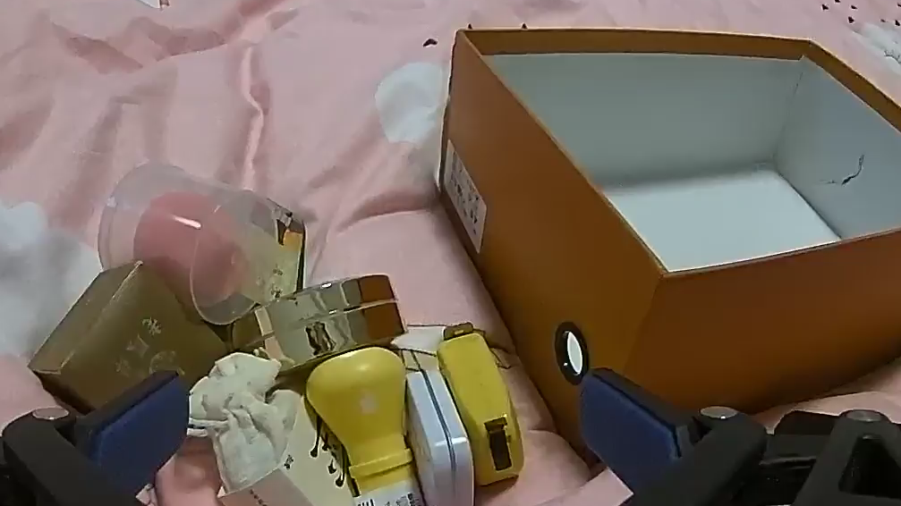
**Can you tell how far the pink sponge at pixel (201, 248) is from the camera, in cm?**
About 27.1 centimeters.

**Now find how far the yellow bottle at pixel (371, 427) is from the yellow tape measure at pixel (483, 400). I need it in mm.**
About 42 millimeters.

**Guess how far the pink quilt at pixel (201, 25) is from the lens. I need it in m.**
About 0.466 meters.

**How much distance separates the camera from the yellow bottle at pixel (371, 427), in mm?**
About 241 millimeters.

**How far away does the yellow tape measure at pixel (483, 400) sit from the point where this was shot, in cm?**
About 23.8 centimeters.

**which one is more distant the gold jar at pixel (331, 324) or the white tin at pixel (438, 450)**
The gold jar.

